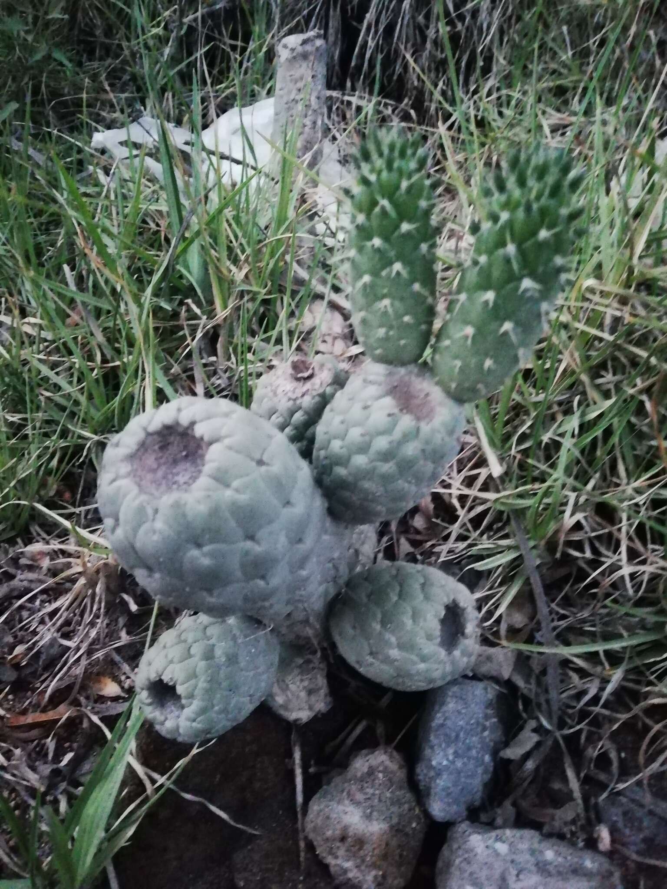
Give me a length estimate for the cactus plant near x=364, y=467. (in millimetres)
289mm
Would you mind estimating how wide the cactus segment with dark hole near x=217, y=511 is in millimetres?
105mm
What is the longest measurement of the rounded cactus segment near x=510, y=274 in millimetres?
105mm
